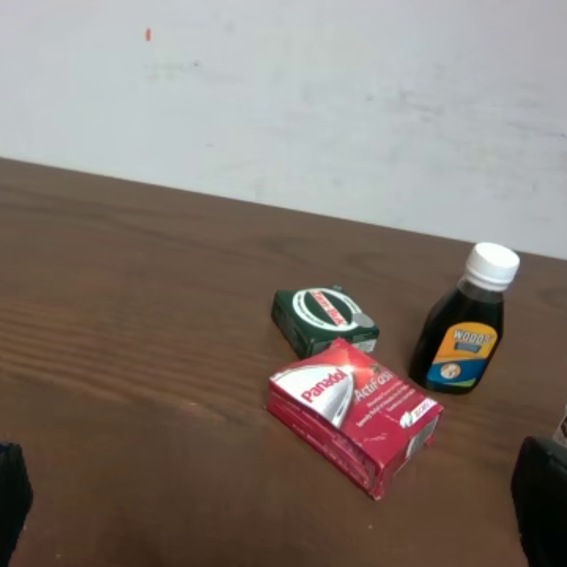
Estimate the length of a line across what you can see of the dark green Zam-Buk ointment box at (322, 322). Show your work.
Physical size ≈ 7.2 cm
Edge pixels: (278, 325), (371, 319)
Size in pixels = √((371 − 278)² + (325 − 319)²) = 93 px
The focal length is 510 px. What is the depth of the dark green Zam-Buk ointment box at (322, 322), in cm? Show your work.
Depth = focal length × physical size ÷ size in pixels = 510 × 7.2 ÷ 93 = 39.5 cm
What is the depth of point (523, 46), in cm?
49.3
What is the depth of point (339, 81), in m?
0.532
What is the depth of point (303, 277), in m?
0.486
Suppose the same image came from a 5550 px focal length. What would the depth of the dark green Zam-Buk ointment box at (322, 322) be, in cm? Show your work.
Depth = focal length × physical size ÷ size in pixels = 5550 × 7.2 ÷ 93 = 429.7 cm
